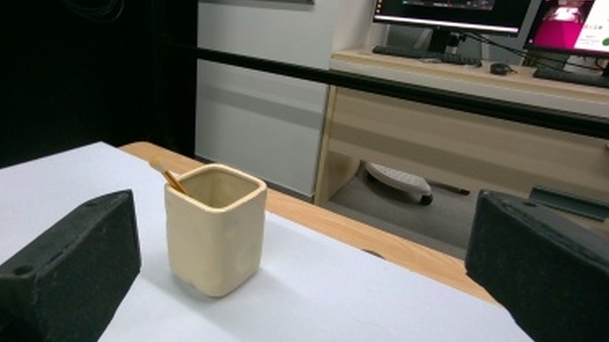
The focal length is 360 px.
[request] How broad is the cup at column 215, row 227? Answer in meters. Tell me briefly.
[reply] The real-world width of the cup at column 215, row 227 is close to 0.094 meters.
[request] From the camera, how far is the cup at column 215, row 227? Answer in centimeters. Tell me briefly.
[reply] Looking through the camera, the cup at column 215, row 227 is about 30.7 centimeters away.
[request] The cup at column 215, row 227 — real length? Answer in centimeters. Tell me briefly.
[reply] End to end, the cup at column 215, row 227 spans about 13.4 centimeters.
